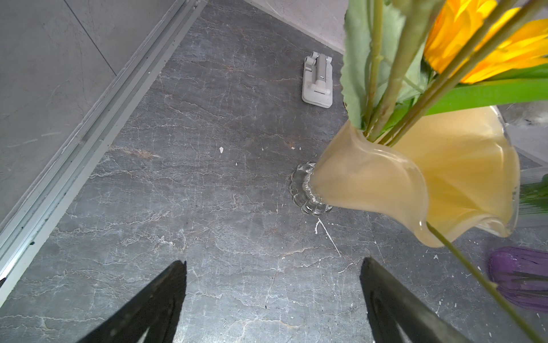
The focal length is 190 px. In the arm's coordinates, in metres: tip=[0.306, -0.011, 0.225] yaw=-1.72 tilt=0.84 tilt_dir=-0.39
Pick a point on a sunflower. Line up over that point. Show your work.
Sunflower: at (463, 15)
Spot straight below the gripper: (237, 248)
Offset right in the picture ≈ 0.083 m
Offset up in the picture ≈ 0.115 m
Picture right, in the arm's axes = (cos(yaw), sin(yaw)) = (cos(-1.72), sin(-1.72)) = (-0.149, -0.989)
Picture up, in the arm's axes = (-sin(yaw), cos(yaw)) = (0.989, -0.149)
Move = offset right × picture right + offset up × picture up = 0.083 × (-0.149, -0.989) + 0.115 × (0.989, -0.149) = (0.101, -0.099) m
Target = tip + move = (0.306, -0.011) + (0.101, -0.099) = (0.407, -0.110) m
Length of the move = √(0.101² + (-0.099)²) = 0.141 m
Lined up already (within 0.02 m)? 0.141 ≥ 0.02, so no
